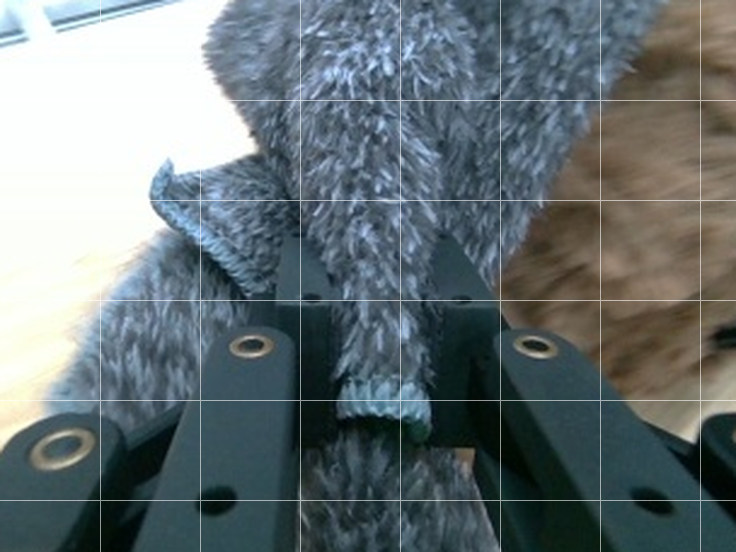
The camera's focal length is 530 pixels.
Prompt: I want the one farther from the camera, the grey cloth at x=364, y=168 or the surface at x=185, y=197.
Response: The surface at x=185, y=197.

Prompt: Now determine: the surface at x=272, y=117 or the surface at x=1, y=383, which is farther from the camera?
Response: The surface at x=1, y=383.

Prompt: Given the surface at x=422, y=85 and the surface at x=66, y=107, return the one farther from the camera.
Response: The surface at x=66, y=107.

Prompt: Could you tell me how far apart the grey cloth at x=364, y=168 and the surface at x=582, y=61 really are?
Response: Roughly 0.053 m.

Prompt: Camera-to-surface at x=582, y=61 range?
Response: Roughly 0.111 m.

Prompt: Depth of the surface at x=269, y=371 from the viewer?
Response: Roughly 0.071 m.

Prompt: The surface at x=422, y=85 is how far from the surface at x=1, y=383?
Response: Roughly 0.213 m.

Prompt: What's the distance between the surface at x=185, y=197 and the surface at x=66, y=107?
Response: Roughly 0.260 m.

